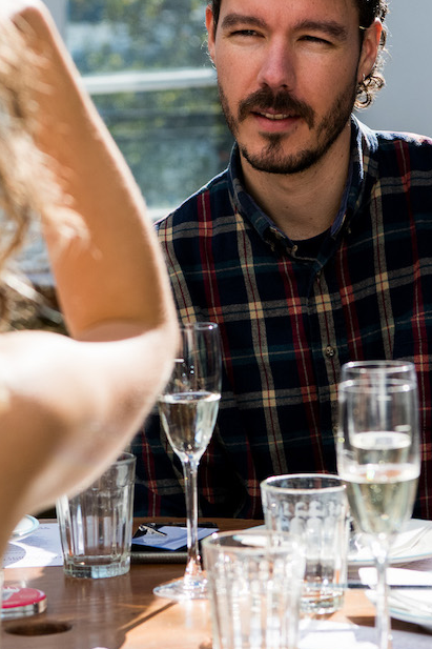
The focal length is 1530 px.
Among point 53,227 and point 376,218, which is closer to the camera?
point 53,227

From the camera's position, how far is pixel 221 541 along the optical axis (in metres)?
1.28

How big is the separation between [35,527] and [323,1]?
0.90 meters

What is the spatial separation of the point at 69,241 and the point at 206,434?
1.50 feet

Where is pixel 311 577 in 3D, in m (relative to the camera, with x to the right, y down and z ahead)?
(0.09, 0.24, 1.44)

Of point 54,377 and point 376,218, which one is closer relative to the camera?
point 54,377

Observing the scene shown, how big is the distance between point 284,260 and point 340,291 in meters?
0.09

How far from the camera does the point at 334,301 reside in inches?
85.7

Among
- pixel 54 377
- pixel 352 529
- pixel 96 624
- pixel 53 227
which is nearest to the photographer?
pixel 54 377

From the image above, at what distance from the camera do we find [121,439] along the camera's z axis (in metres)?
1.02

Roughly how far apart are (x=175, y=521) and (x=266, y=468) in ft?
1.01

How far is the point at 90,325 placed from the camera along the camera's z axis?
1.17 meters

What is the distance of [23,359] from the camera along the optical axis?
36.4 inches

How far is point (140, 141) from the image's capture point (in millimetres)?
4782

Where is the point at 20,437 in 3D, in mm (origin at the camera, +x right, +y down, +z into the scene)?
(-114, 65, 889)

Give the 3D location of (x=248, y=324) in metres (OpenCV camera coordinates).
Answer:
(0.05, 0.00, 2.18)

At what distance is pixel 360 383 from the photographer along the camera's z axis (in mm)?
1211

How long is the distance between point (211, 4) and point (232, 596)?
4.31 ft

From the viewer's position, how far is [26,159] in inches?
38.6

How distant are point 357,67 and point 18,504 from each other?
4.97 ft

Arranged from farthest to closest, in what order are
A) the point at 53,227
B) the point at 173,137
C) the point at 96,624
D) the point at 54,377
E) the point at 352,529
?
the point at 173,137 > the point at 352,529 > the point at 96,624 > the point at 53,227 > the point at 54,377

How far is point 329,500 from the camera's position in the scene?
139 cm

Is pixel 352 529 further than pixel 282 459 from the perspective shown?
No
